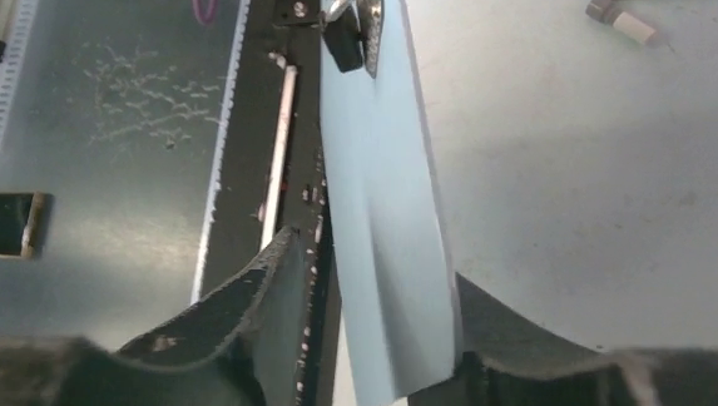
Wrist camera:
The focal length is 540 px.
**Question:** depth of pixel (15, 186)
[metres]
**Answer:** 0.652 metres

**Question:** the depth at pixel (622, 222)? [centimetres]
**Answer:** 41.1 centimetres

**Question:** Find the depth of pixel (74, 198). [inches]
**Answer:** 24.1 inches

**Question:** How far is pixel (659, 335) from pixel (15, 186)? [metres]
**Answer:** 0.696 metres

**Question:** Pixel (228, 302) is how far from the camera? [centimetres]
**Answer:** 9.3 centimetres

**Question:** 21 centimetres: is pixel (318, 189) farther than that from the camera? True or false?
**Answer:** True

